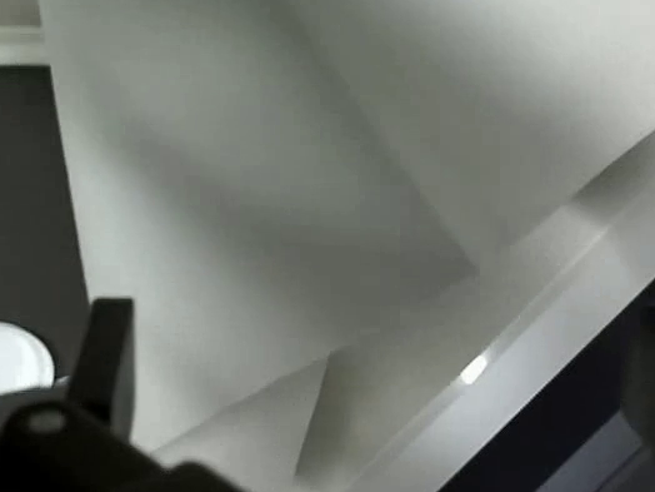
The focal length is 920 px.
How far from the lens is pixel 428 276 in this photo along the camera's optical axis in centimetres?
40.9

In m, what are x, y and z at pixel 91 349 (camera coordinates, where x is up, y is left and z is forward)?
(-0.016, 0.035, 0.134)

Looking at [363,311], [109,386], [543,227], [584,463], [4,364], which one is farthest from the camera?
[584,463]

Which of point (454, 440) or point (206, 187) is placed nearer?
point (206, 187)

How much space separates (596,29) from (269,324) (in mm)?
182

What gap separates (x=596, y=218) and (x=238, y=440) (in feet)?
1.115

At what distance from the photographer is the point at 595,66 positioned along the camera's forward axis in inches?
15.17

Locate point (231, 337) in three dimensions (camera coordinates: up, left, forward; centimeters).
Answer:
(-4.0, 4.2, 40.0)

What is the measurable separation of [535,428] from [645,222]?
19.9cm

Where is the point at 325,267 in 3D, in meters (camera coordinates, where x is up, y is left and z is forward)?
(-0.009, 0.002, 0.410)

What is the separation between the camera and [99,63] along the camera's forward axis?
1.441 ft

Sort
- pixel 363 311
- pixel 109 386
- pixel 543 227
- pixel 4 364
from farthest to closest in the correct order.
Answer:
1. pixel 543 227
2. pixel 4 364
3. pixel 363 311
4. pixel 109 386

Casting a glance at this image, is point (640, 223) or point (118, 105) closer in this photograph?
point (118, 105)

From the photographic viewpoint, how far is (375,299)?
40.5cm

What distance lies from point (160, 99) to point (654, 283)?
53.8 cm

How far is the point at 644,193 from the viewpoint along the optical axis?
71.5 centimetres

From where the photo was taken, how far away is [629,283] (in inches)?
30.33

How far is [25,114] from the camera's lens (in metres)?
0.503

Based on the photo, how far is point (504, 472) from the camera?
32.06 inches

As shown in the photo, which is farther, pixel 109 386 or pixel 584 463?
pixel 584 463

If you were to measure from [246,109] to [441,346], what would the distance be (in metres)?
0.345

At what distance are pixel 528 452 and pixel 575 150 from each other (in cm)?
48.5

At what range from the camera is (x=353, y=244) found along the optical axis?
0.414 metres
